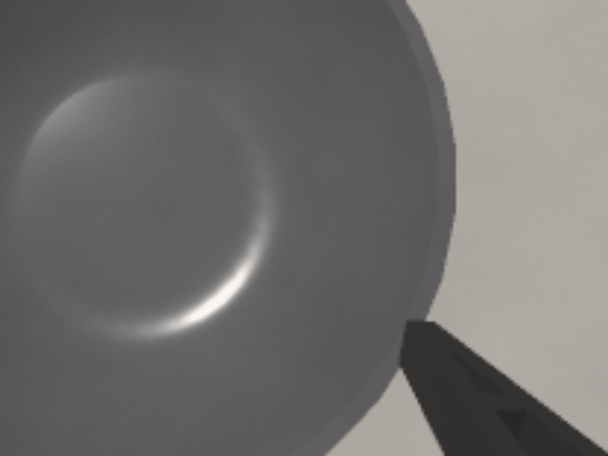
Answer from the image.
Question: Pixel 4,454 closer than 6 cm to the lens?
[1] No
[2] Yes
Answer: [1]

Question: The bowl @ 121,191 closer than 13 cm to the lens?
[1] Yes
[2] No
Answer: [2]

Question: Pixel 135,112 closer than 20 cm to the lens?
[1] No
[2] Yes
Answer: [2]

Question: Pixel 121,305 closer than 7 cm to the lens?
[1] No
[2] Yes
Answer: [1]

Question: Pixel 162,454 closer than 30 cm to the lens?
[1] Yes
[2] No
Answer: [1]

Question: How much is the distance from the bowl @ 121,191 to pixel 135,112?
Answer: 2.0 cm.

Question: What distance separates pixel 4,454 from pixel 162,454?
Answer: 3.2 cm.

